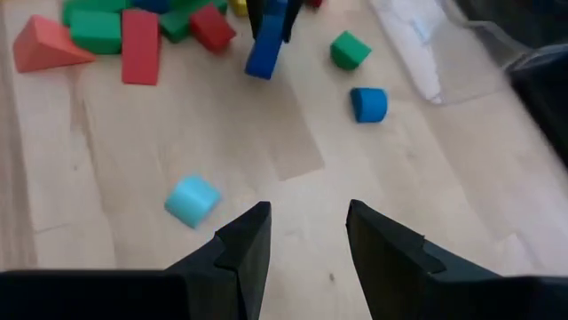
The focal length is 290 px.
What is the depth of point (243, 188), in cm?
25.2
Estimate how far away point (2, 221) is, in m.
0.204
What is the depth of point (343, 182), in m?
0.276
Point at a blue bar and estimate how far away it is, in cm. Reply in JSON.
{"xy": [267, 48], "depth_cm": 25.5}
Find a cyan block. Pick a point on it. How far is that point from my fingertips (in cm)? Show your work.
Where the fingertips would meet: pixel (315, 210), depth ≈ 10.9 cm
Cyan block: pixel (193, 200), depth ≈ 22.2 cm
Ahead = object depth − fingertip depth = 22.2 − 10.9 = 11.3 cm
Right of the fingertips ≈ -8.3 cm
Down from the fingertips ≈ 1.2 cm
Total distance = √(ahead² + right² + down²) = √(11.3² + (-8.3)² + 1.2²) = 14.1 cm
